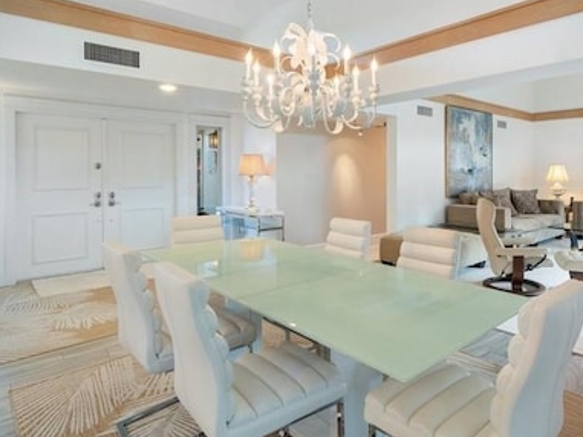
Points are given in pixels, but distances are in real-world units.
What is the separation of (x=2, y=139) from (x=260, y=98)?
380 cm

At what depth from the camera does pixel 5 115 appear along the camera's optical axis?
191 inches

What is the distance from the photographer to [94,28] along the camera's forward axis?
329 centimetres

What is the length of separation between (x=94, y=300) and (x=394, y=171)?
3.93 meters

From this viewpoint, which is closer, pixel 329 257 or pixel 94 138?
pixel 329 257

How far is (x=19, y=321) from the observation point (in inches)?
156

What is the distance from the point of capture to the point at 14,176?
16.4 ft

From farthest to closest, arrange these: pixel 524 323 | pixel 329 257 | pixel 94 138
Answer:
pixel 94 138 > pixel 329 257 > pixel 524 323

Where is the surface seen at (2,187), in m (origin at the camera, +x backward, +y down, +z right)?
(-4.92, -0.39, -3.06)

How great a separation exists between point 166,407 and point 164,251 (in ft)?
3.78

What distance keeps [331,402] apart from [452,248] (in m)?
1.16

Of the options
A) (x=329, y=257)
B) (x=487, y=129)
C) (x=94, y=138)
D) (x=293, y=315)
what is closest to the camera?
(x=293, y=315)

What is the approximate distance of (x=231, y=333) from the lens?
233cm

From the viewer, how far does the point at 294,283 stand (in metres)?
2.19

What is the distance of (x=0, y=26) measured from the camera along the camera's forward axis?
303cm

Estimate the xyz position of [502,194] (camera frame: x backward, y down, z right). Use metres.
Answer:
(-6.53, -0.42, 3.78)

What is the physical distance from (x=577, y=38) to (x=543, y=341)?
245 centimetres

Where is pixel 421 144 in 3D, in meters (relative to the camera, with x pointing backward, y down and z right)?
(-5.89, -1.17, 2.07)

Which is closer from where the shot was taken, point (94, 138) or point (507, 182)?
point (94, 138)

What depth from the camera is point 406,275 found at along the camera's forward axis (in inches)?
87.1

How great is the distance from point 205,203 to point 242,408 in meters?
4.90

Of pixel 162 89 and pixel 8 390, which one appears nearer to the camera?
pixel 8 390

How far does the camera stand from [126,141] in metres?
5.54
